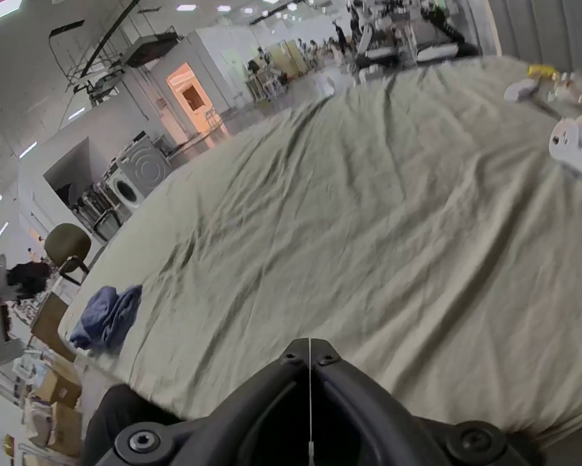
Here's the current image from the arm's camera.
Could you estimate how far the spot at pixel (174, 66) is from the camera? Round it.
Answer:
226 inches
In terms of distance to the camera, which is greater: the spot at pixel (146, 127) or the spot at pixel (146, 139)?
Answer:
the spot at pixel (146, 127)
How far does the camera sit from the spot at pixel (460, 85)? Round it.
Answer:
19 inches
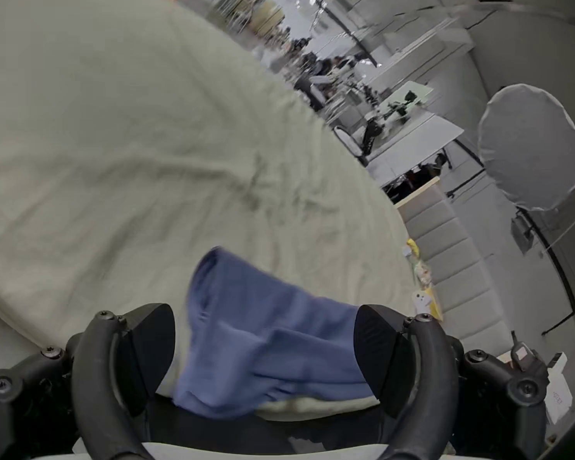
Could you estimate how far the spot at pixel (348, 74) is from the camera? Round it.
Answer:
127 inches
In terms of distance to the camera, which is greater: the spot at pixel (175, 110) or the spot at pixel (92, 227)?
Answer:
the spot at pixel (175, 110)
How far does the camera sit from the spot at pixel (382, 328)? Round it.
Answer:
3 inches
